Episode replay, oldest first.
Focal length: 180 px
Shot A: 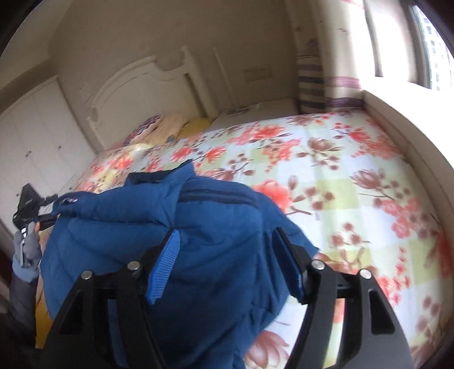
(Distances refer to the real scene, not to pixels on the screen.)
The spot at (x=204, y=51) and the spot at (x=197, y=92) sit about 30.2 cm from each other.
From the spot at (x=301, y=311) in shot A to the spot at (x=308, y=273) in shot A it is 8.7 cm.
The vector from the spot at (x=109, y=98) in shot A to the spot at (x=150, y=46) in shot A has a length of 68.1 cm.
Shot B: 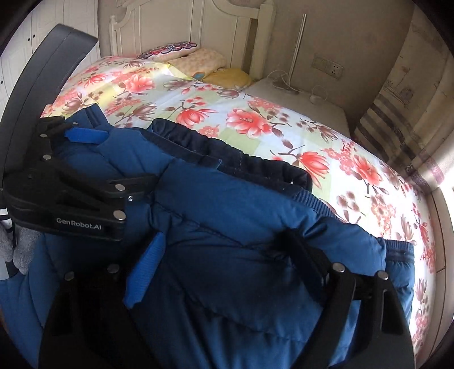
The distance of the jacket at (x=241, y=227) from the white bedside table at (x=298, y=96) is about 85.8 cm.
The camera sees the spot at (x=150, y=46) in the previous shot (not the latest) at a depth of 89.1 cm.
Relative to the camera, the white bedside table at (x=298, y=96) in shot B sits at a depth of 73.6 cm.
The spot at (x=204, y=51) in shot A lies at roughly 88.0 cm from the camera.
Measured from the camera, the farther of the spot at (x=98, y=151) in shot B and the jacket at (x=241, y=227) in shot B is the spot at (x=98, y=151) in shot B.
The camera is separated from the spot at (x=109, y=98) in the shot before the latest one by 123.3 cm.
